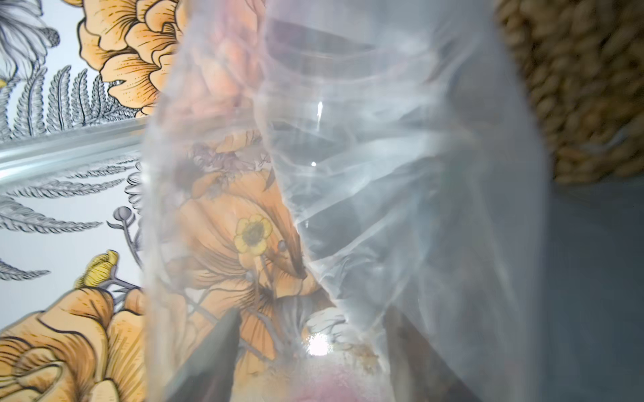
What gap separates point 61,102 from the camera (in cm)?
27.8

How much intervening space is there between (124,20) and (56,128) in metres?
0.166

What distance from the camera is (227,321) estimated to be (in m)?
0.079

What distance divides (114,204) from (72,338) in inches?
5.91

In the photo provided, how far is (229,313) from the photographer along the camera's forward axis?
85mm

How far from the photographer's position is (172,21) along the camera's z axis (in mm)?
283

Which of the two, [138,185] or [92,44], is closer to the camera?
[92,44]

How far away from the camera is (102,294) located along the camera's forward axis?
26.1cm

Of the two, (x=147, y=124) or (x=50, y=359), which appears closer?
(x=50, y=359)

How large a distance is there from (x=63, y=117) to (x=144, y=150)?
0.089 meters

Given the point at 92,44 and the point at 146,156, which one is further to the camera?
the point at 146,156

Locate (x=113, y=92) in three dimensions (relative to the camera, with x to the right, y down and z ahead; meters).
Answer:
(-0.272, -0.129, 0.304)

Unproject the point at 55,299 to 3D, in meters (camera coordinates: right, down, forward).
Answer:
(-0.283, 0.108, 0.246)

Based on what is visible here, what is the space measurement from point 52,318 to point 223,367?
311 mm

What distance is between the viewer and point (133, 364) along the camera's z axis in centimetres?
24.2

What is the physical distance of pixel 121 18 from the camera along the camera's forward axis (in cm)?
25.3

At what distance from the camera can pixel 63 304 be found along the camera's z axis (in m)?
0.246

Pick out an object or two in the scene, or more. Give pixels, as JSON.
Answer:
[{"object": "held jar", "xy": [330, 208]}, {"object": "moldy peanuts", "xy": [586, 87]}]
